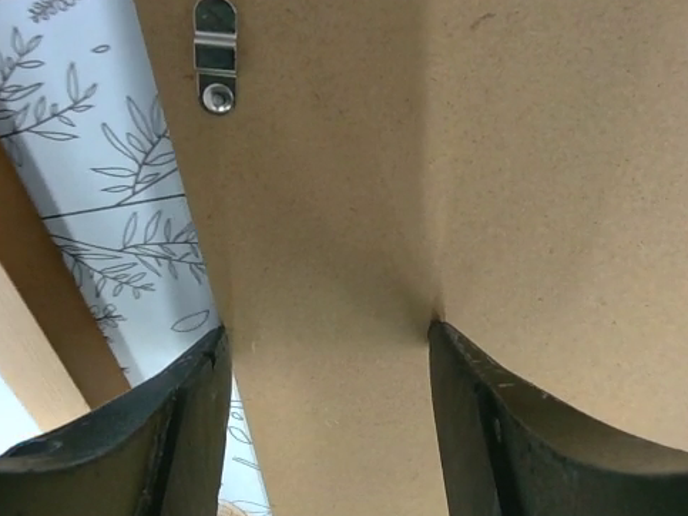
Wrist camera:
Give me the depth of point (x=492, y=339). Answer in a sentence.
From the lens, point (x=492, y=339) is about 15.5 cm away.
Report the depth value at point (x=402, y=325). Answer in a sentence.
From where the picture was taken, point (x=402, y=325) is about 14.9 cm away.
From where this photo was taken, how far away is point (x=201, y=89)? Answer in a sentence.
Point (x=201, y=89) lies at roughly 10.9 cm from the camera.
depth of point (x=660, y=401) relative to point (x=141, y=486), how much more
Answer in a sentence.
Along the optical axis, point (x=660, y=401) is offset behind point (x=141, y=486) by 10.0 cm.
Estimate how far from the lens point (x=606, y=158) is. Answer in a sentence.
From the lens, point (x=606, y=158) is about 12.5 cm away.
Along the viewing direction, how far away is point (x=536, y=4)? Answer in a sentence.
In this image, the depth of point (x=536, y=4) is roughly 10.5 cm.
